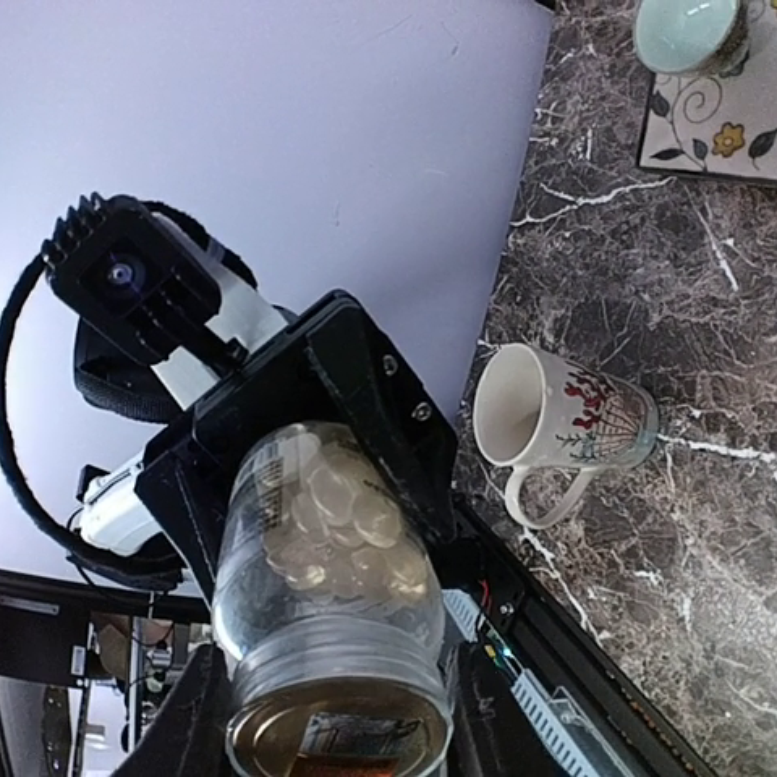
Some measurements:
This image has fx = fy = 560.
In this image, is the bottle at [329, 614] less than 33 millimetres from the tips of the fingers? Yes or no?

yes

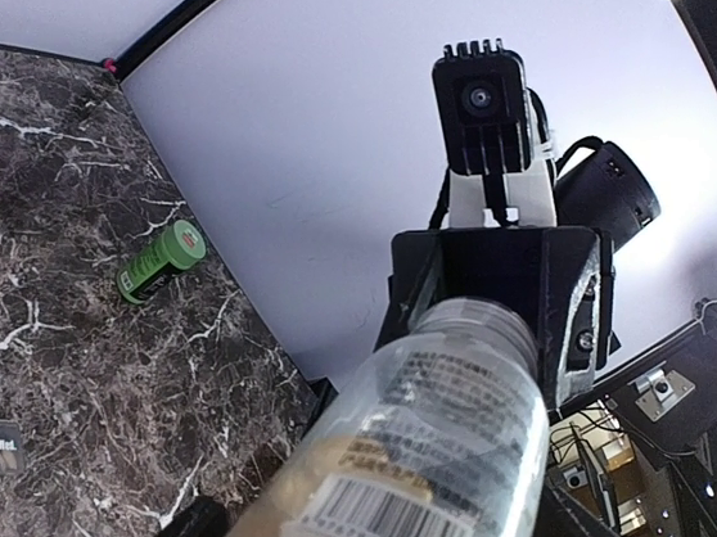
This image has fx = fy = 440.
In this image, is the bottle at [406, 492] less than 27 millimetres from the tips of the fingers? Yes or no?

no

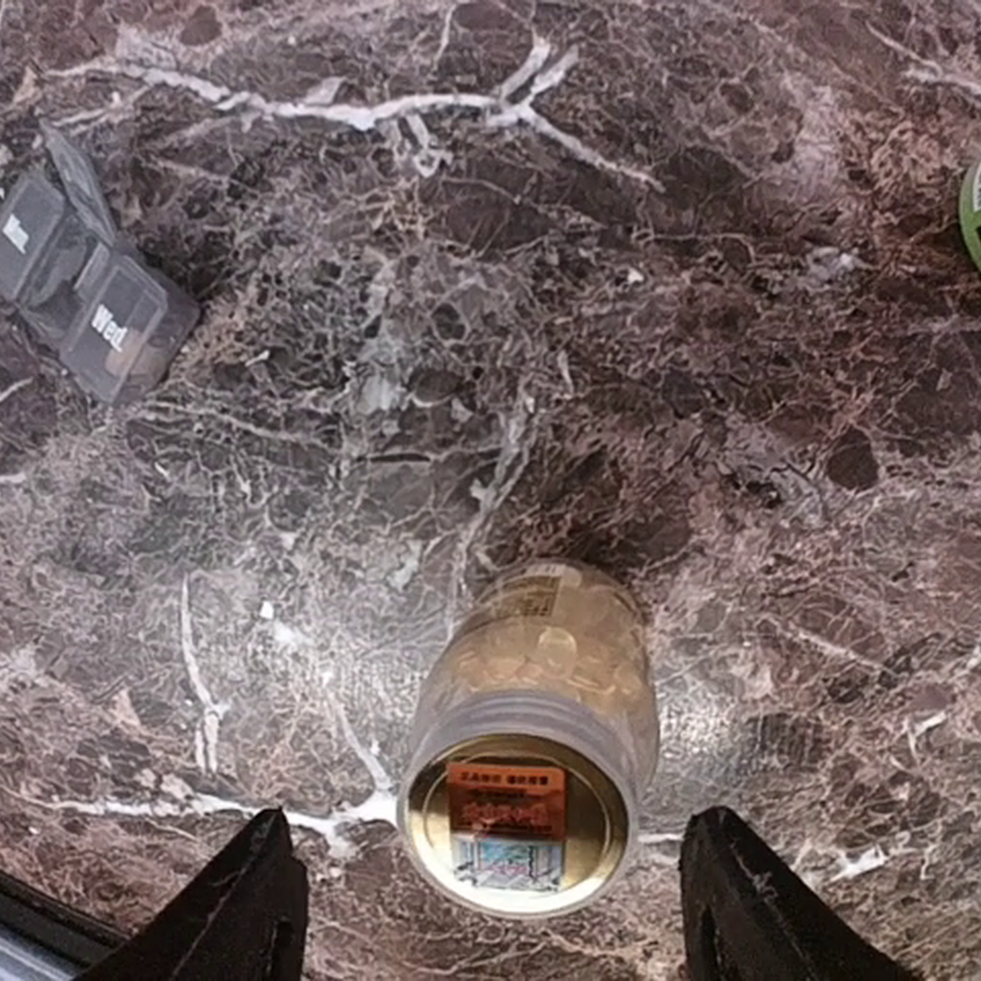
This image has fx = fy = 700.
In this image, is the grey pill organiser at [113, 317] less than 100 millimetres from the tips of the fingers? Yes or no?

no

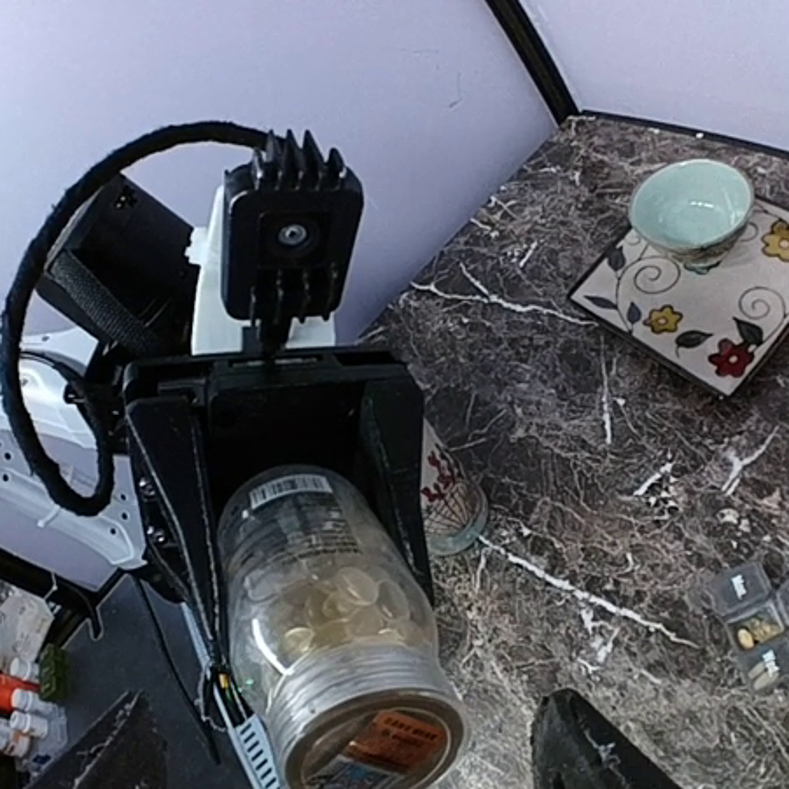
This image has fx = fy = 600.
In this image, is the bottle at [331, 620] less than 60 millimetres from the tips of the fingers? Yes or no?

yes

